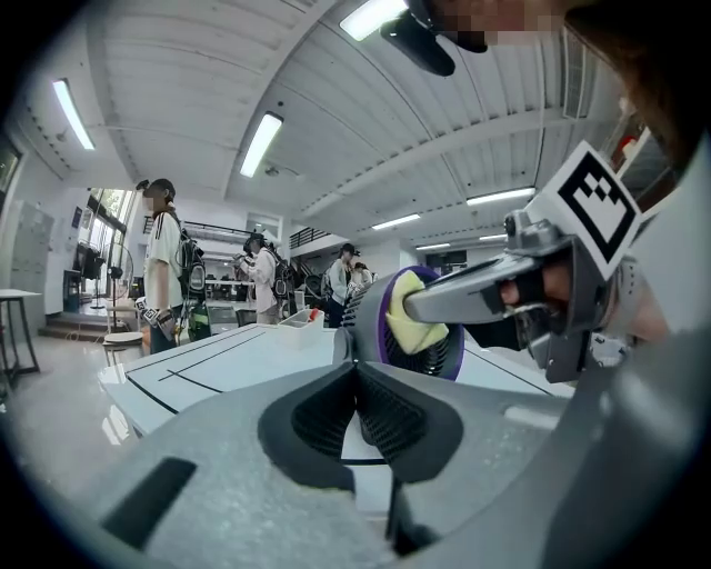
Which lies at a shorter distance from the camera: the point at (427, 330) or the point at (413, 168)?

The point at (427, 330)

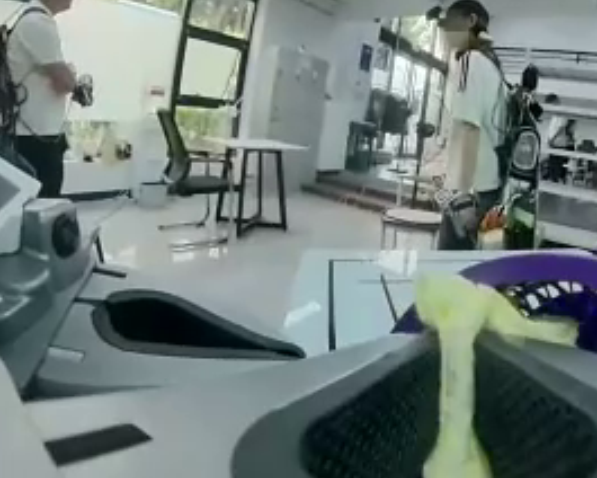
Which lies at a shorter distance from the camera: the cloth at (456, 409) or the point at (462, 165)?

The cloth at (456, 409)

